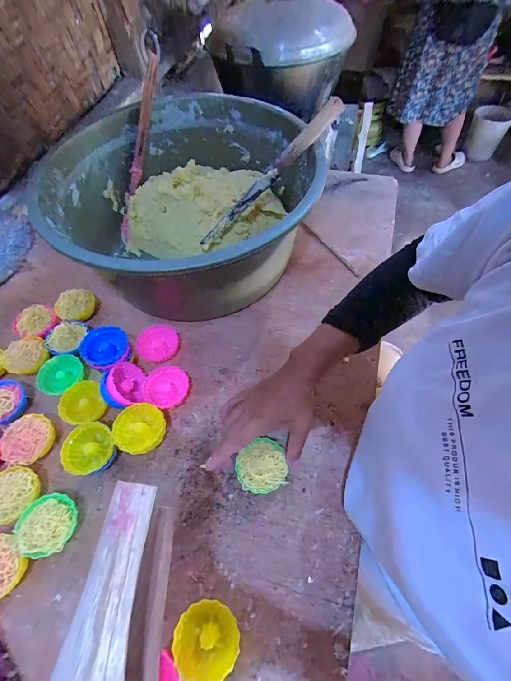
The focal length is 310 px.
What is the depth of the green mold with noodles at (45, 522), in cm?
35.9
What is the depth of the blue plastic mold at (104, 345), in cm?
44.5
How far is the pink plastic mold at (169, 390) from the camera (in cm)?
45.4
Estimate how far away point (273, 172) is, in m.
0.464
